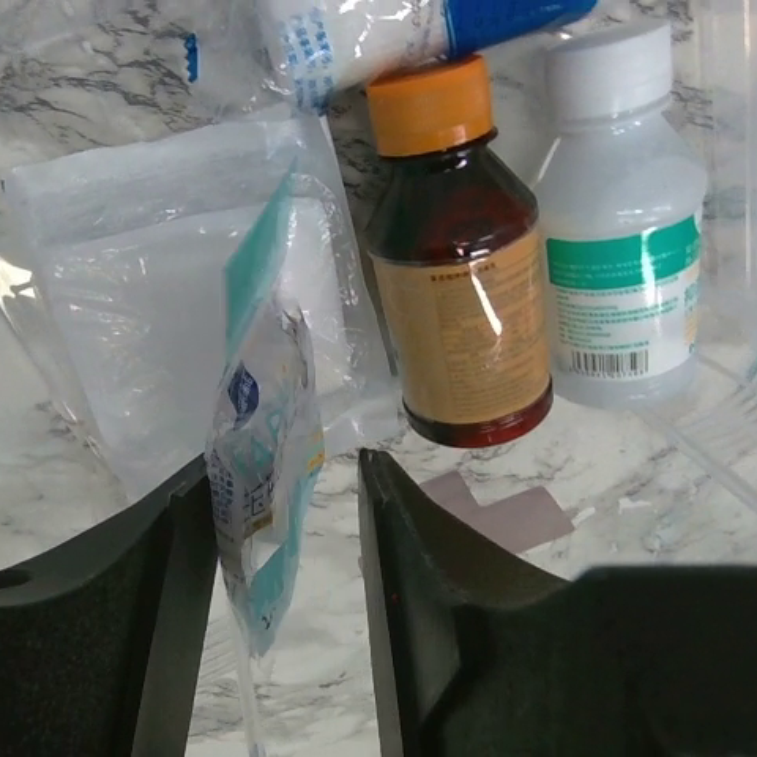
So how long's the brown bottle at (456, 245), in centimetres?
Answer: 9.9
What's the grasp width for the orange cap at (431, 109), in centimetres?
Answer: 1.8
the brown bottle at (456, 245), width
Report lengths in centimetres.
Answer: 4.1
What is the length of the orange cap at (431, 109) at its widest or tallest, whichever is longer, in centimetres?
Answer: 2.8
